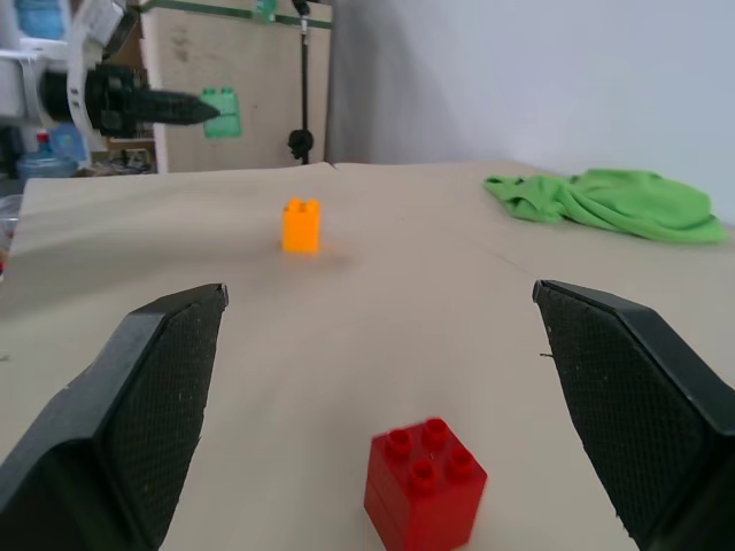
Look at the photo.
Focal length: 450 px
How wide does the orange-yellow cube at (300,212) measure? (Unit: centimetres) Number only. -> 3.3
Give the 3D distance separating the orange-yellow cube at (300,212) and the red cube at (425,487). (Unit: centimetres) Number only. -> 30.0
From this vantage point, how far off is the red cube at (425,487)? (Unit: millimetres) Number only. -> 151
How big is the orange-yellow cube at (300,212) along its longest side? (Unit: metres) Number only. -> 0.049
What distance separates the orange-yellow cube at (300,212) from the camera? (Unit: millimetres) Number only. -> 412
